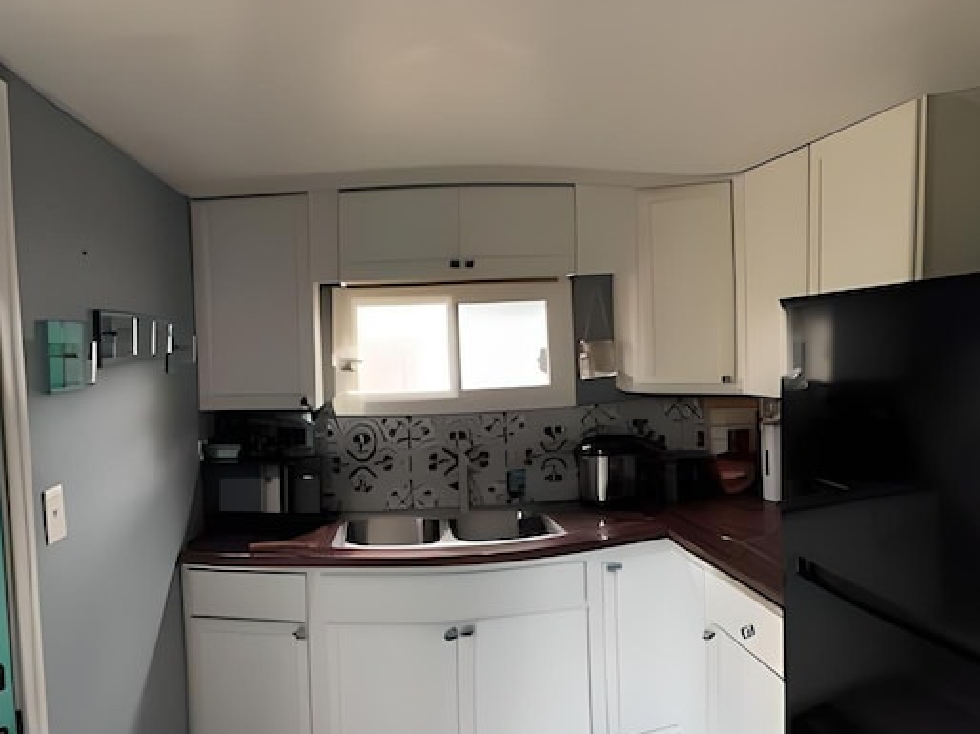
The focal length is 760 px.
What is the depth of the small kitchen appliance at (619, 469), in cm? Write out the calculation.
Edge pixels: (574, 454), (653, 454)
Physical size ≈ 30.8 cm
Size in the image = 653 − 574 = 79 px
Distance from the camera = focal length × physical size / size in the image = 760 × 30.8 / 79 = 296.3 cm
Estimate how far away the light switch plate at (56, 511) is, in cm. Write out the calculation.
Edge pixels: (51, 486), (57, 542)
Physical size ≈ 12.3 cm
Size in the image = √((57 − 51)² + (542 − 486)²) = 56 px
Distance from the camera = focal length × physical size / size in the image = 760 × 12.3 / 56 = 166.9 cm
